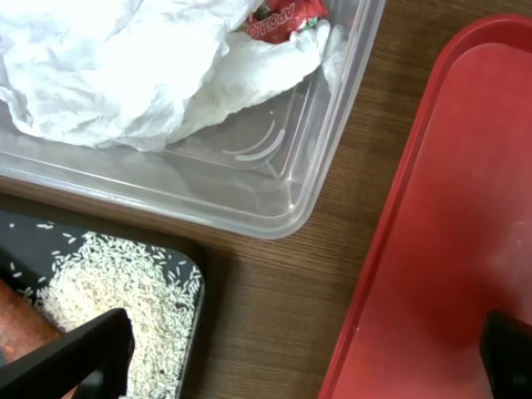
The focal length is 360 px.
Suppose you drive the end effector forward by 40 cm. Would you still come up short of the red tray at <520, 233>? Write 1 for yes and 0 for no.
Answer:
0
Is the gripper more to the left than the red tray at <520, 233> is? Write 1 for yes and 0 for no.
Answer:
1
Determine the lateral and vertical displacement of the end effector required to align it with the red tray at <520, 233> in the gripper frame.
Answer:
right 16.1 cm / down 7.0 cm
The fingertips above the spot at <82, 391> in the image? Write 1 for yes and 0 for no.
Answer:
1
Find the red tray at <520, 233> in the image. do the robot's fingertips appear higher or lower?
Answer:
lower
